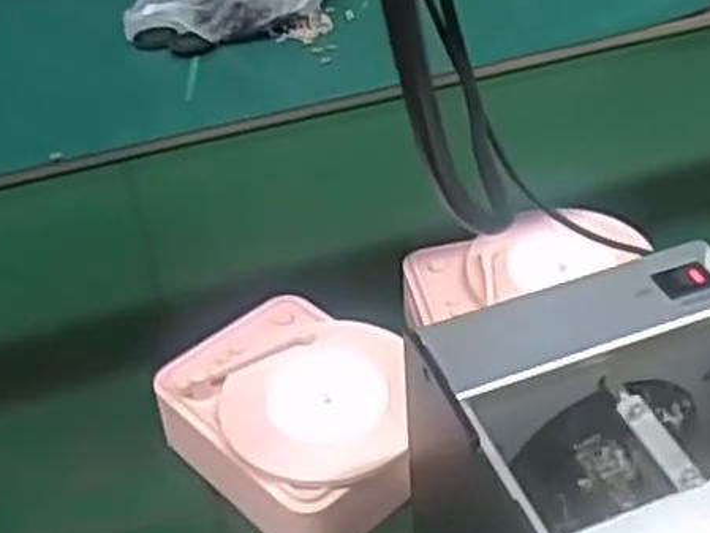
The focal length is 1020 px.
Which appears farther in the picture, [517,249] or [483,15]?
[483,15]

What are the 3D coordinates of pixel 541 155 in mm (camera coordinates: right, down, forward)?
(153, -91, 831)

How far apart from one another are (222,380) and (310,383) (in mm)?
44

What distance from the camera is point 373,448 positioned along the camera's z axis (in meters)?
0.48

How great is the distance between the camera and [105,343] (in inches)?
23.68

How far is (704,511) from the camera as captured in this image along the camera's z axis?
30.7 cm

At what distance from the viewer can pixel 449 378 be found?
35.0 centimetres

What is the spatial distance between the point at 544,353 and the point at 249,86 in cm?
50.0

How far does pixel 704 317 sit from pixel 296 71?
1.668 ft

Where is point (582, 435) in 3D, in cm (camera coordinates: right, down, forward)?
(9.0, 6.7, 40.3)

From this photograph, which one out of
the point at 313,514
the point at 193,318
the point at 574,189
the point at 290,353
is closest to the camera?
the point at 313,514

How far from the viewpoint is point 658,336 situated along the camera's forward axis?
1.213 ft

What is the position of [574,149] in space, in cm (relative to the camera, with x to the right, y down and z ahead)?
(18.0, -9.6, 83.1)

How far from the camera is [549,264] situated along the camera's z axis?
1.809 feet

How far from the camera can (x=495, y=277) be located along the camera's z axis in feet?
1.81

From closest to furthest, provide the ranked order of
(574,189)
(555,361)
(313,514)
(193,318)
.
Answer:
(555,361) → (313,514) → (193,318) → (574,189)

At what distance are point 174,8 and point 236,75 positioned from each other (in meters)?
0.08

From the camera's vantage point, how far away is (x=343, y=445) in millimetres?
481

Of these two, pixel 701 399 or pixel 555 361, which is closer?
pixel 555 361

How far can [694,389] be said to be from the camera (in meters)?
0.39

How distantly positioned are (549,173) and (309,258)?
0.835ft

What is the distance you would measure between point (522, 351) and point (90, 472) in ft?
0.88
